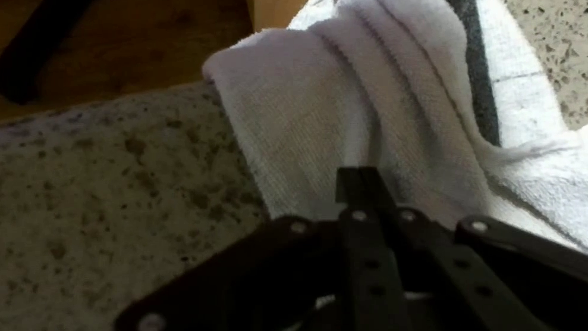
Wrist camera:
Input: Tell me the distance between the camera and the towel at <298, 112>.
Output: 0.175 m
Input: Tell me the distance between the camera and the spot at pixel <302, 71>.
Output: 0.177 m
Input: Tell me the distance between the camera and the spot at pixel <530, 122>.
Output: 0.182 m
